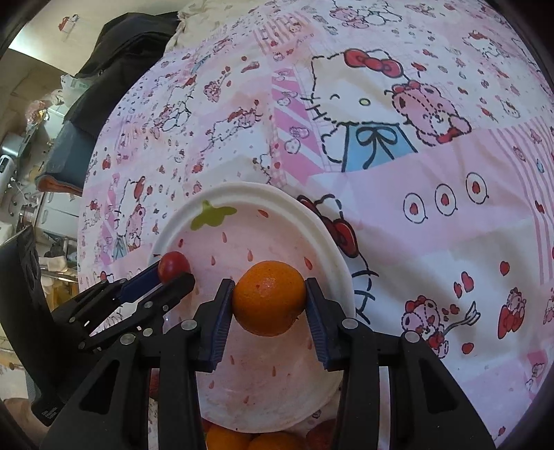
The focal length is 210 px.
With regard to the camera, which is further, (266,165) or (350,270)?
(266,165)

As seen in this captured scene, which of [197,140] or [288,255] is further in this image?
[197,140]

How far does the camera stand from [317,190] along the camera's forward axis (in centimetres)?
12.0

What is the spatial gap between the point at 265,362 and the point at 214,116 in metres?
0.257

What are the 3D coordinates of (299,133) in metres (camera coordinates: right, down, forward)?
(0.022, -0.068, 0.139)

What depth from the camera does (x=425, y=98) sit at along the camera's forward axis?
0.315 feet

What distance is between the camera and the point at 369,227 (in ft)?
0.344

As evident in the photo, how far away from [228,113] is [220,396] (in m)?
0.279

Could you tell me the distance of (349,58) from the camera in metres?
0.134

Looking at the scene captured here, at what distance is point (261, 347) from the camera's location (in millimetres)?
143

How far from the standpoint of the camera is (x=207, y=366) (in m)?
0.062

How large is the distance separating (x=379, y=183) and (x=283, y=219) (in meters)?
0.066

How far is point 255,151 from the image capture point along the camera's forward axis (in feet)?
0.545

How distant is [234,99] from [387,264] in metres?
0.227

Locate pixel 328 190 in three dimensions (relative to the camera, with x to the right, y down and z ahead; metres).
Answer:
(0.034, -0.022, 0.116)

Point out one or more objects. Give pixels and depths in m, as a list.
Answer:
- orange (268,297): 0.098 m
- cartoon tablecloth (432,242): 0.088 m

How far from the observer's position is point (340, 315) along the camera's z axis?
0.279 ft

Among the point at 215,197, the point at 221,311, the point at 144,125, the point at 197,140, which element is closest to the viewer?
the point at 221,311
